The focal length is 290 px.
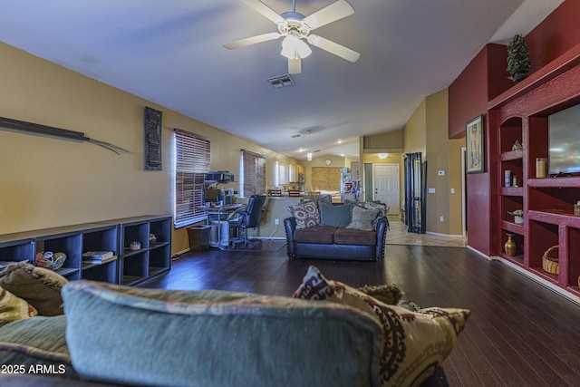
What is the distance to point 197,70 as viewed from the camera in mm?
3363

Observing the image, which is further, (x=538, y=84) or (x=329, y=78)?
(x=329, y=78)

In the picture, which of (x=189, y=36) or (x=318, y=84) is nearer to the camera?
(x=189, y=36)

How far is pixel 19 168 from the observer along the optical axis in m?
2.55

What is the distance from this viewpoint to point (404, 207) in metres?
8.14

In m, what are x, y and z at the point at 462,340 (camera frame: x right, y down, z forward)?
(1.25, 1.07, 2.12)

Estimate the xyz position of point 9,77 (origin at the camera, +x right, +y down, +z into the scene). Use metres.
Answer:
(-2.37, -0.98, 2.47)

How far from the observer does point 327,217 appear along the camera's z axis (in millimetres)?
4934

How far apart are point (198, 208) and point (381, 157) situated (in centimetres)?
741

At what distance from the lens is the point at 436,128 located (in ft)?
21.6

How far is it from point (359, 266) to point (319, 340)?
12.5 feet

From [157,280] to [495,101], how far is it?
5.09 meters

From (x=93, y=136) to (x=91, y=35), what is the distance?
1.18 meters

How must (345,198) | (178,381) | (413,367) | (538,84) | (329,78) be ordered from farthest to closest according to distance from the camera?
(345,198) > (329,78) > (538,84) > (413,367) > (178,381)

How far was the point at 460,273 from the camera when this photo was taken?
376 cm

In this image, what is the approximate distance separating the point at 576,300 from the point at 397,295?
295cm

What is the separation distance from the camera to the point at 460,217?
637 cm

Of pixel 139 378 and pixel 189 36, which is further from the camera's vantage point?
pixel 189 36

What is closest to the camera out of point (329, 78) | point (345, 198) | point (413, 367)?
point (413, 367)

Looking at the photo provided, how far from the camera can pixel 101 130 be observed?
131 inches

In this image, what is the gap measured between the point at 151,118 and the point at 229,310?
164 inches

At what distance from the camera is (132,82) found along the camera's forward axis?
339cm

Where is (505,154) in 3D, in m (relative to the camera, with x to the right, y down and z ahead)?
(3.06, -0.55, 4.16)
